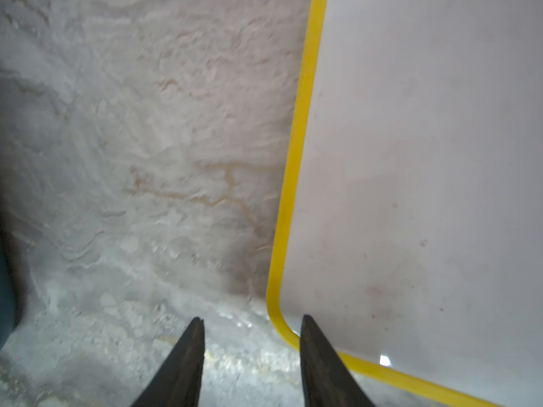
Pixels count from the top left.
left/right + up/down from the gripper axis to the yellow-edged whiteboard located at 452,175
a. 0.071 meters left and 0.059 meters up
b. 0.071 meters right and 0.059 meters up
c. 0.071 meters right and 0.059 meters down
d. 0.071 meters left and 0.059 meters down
b
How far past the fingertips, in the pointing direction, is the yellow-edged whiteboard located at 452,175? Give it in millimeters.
15 millimeters
